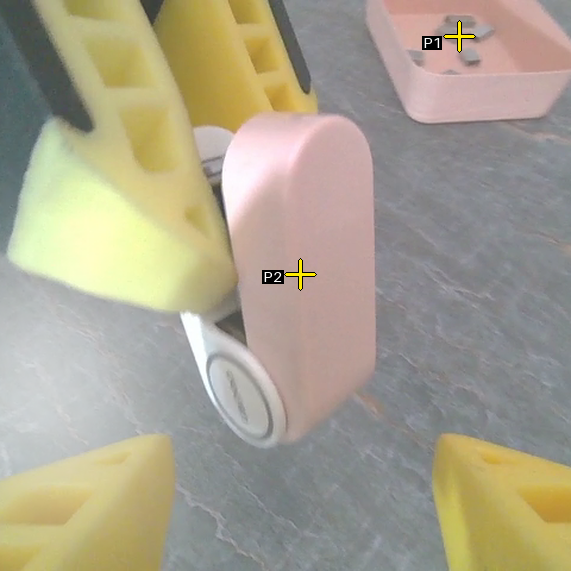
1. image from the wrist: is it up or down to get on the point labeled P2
Up
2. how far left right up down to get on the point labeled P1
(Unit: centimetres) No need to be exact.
Right 14 cm, then up 9 cm
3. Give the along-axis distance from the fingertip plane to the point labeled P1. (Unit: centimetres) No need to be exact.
40 cm
